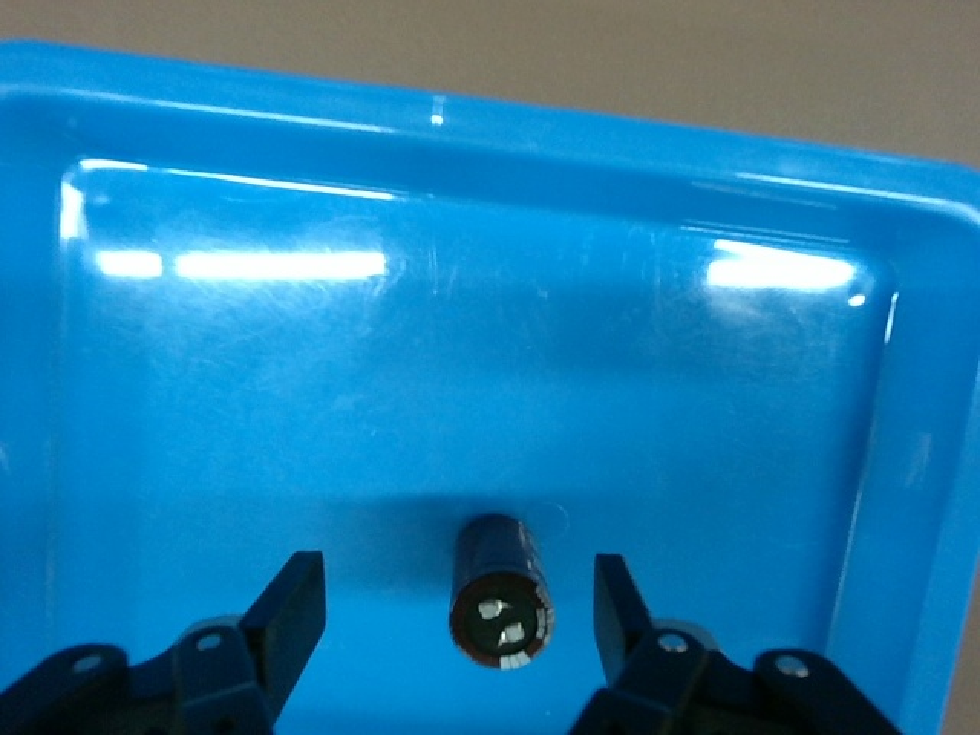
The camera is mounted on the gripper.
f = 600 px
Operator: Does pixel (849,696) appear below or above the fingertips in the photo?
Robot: below
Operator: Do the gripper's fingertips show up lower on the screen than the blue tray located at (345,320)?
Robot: yes
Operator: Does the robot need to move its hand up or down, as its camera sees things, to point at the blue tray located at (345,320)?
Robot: up
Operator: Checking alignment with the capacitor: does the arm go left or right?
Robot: right
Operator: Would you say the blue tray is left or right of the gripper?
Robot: left
